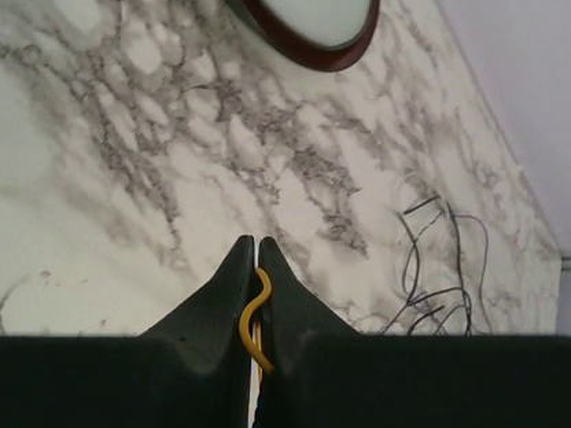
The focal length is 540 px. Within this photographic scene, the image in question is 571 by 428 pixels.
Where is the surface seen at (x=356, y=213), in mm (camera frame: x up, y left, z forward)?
(1, -57, 444)

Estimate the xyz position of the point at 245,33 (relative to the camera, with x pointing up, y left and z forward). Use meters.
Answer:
(0.120, 0.027, 0.348)

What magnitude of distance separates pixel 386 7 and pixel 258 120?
0.227 meters

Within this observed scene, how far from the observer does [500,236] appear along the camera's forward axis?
71.3 centimetres

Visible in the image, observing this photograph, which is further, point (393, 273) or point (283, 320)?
point (393, 273)

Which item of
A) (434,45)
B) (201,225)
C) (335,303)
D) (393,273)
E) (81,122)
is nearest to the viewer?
(81,122)

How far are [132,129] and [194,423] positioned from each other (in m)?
0.249

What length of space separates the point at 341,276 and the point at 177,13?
0.754 feet

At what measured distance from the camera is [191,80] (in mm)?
311

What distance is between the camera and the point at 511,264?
739 millimetres

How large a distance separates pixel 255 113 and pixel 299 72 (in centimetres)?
6.3

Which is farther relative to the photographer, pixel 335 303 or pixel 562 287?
pixel 562 287

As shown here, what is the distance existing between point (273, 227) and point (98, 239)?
0.434ft

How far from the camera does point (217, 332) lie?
82 mm

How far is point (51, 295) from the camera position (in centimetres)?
24.3

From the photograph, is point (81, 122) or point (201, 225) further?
point (201, 225)

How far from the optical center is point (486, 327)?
0.655 m

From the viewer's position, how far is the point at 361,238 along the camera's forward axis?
1.469ft

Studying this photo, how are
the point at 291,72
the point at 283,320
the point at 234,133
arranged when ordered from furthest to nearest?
the point at 291,72
the point at 234,133
the point at 283,320

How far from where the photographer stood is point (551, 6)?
60.1cm

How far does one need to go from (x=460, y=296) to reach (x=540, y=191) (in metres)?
0.378

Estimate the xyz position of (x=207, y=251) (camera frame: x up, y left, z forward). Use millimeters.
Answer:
(-22, 46, 318)

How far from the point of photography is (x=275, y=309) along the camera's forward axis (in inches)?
3.68
